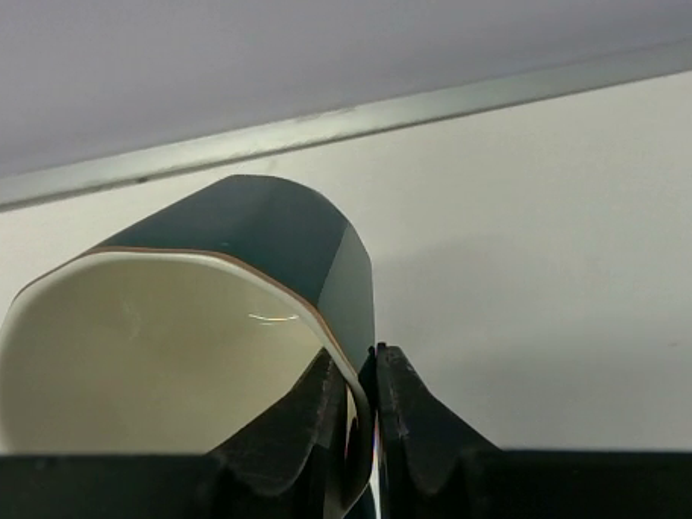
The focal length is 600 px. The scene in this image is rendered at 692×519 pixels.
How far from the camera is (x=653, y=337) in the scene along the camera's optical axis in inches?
13.24

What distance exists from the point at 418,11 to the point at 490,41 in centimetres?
6.2

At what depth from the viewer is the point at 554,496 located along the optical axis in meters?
0.032

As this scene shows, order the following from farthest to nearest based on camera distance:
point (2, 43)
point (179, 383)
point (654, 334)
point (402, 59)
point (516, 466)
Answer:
point (402, 59) → point (654, 334) → point (2, 43) → point (179, 383) → point (516, 466)

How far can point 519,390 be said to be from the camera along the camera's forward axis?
1.116 feet

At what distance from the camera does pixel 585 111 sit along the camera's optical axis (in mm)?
377

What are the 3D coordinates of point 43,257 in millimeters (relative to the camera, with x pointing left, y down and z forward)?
(206, -1, 409)

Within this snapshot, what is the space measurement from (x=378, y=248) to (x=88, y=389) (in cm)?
24.7

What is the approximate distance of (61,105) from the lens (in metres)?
0.374

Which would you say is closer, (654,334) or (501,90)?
(654,334)

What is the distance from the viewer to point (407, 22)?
34.0cm

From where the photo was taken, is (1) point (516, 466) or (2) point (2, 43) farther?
(2) point (2, 43)

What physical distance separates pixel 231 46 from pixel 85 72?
85mm

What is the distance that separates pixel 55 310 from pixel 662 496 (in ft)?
0.435

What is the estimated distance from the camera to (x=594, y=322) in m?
0.343

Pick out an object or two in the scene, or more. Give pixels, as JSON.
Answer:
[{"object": "dark teal cup", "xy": [261, 237]}]

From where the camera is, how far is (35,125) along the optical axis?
0.392m

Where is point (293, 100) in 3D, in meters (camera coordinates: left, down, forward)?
(0.035, -0.106, 0.405)
